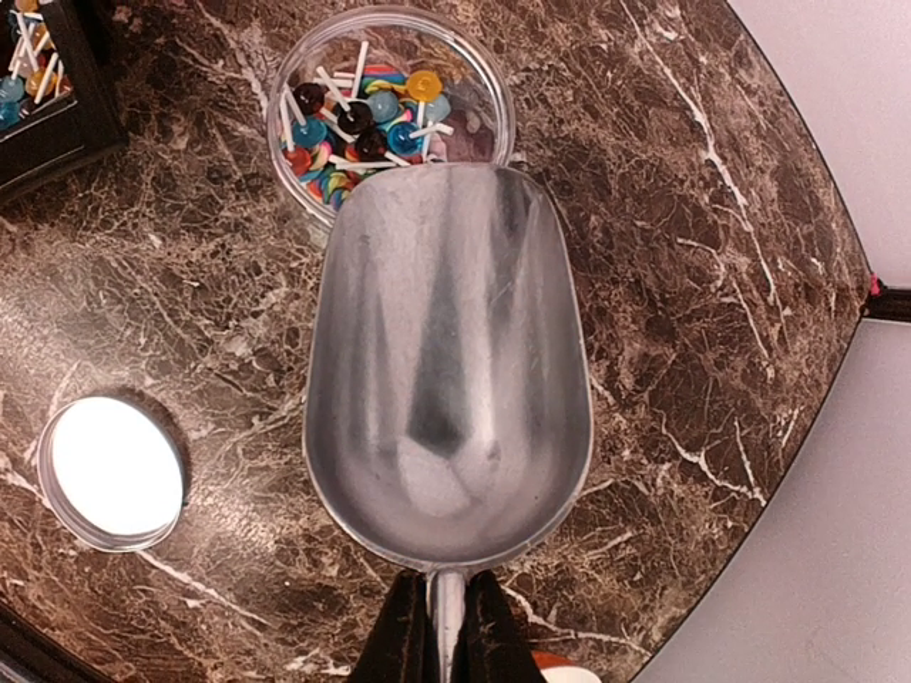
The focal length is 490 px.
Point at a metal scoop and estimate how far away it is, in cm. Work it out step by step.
Pixel: (447, 440)
Endpoints: (306, 422), (591, 422)
Apparent span = 591 - 306 = 285 px
Real span ~ 5.8 cm
Distance from the camera = focal length * real span / apparent span = 490 * 5.8 / 285 = 10.0 cm
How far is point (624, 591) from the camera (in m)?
0.327
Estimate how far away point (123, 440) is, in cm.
21.3
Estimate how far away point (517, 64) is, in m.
0.256
